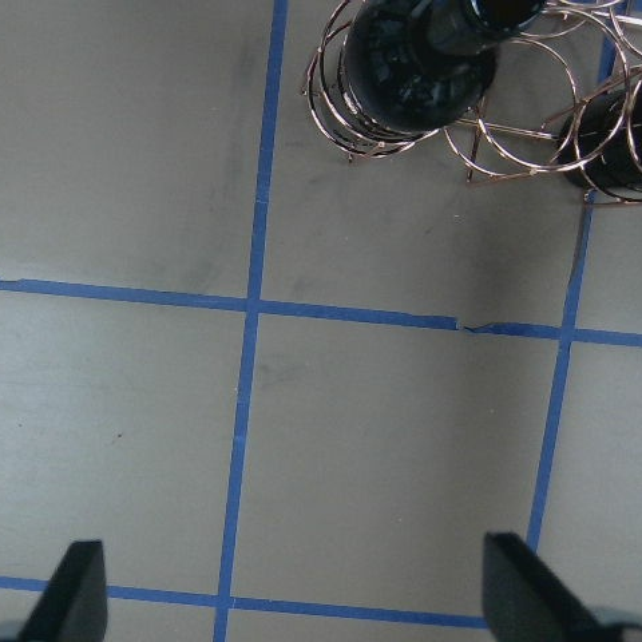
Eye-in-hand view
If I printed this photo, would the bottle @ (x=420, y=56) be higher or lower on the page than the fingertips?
Higher.
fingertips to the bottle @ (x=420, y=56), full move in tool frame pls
0.063 meters right; 0.161 meters up; 0.117 meters forward.
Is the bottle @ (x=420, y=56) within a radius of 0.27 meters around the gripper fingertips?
Yes.
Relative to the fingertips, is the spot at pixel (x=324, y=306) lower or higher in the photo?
Higher.
